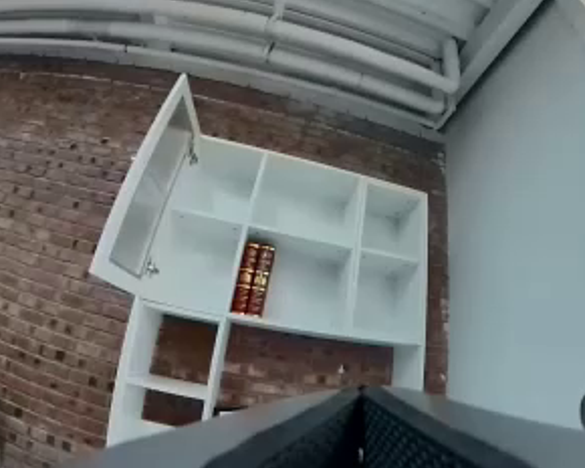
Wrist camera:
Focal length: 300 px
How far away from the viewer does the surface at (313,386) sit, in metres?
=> 1.191 metres
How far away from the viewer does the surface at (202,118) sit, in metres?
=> 1.620 metres
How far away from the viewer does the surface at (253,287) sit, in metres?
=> 1.078 metres
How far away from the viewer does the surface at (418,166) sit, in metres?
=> 1.686 metres
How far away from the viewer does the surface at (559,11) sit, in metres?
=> 0.851 metres
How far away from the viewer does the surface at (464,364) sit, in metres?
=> 1.174 metres
